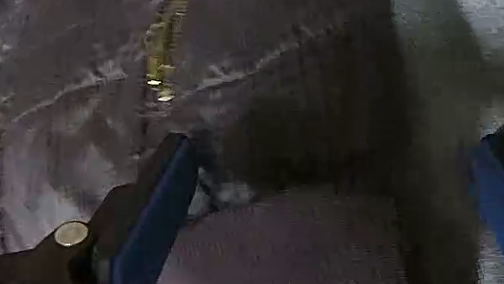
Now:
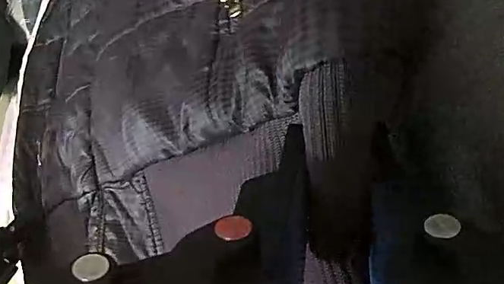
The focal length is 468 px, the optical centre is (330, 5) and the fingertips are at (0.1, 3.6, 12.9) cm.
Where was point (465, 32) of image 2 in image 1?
[430, 143]
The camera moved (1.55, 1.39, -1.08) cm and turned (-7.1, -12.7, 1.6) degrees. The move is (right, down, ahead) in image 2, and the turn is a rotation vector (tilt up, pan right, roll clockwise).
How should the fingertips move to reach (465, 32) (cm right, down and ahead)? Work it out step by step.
Match in image 1: (430, 143)
Lens distortion: small
Corrected for the turn = (430, 143) rotated by (7.1, 12.7, -1.6) degrees = (544, 85)
Disparity in x = 544 - 465 = 79 px
Pixels from centre = 544 - 330 = 214 px
Depth = (focal length * move right - pixels from centre * move ahead) / disparity = (468 * 1.55 - 214 * (-1.08)) / 79 = (725.4 - (-231.12)) / 79 = 956.52 / 79 = 12.1 cm
Right of the camera = (x - centre x) * depth / focal length = (465 - 330) * 12.1 / 468 = 3.5 cm
Down from the camera = (y - centre y) * depth / focal length = (32 - 5) * 12.1 / 468 = 0.7 cm
From the fingertips = (right, down, depth) - fingertips = (3.5, 0.7, 12.1) - (0.1, 3.6, 12.9) = (3.4, -2.9, -0.8) cm
Would the fingertips close on that exact spot? no
